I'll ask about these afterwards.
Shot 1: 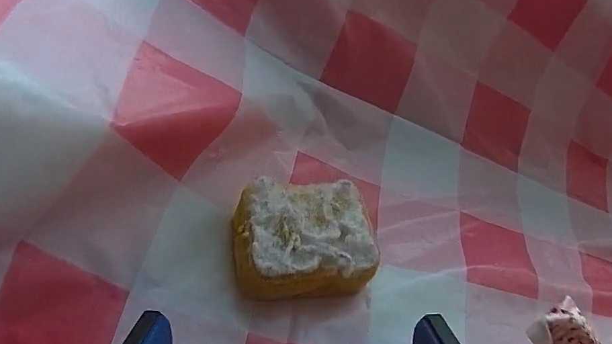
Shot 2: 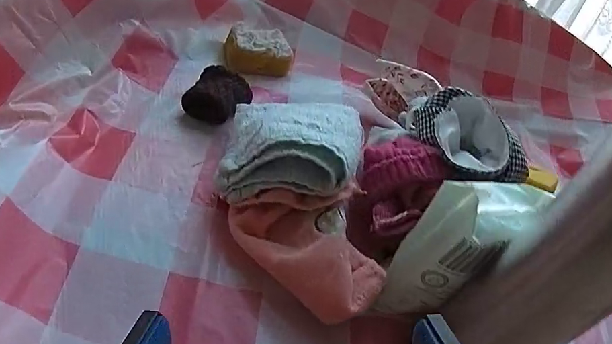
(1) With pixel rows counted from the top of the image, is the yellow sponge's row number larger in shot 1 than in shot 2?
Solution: yes
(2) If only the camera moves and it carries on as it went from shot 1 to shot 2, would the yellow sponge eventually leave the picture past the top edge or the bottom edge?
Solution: the top edge
